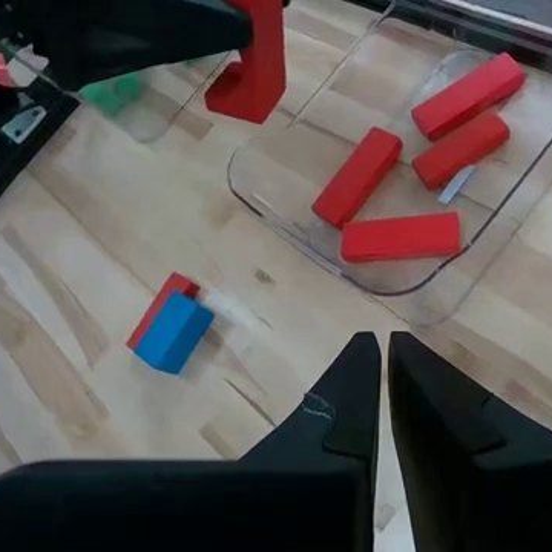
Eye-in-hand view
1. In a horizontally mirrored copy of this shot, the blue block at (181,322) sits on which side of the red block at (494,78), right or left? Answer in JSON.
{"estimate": "right"}
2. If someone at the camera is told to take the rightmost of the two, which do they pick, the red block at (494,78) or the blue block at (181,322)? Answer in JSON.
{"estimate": "the red block"}
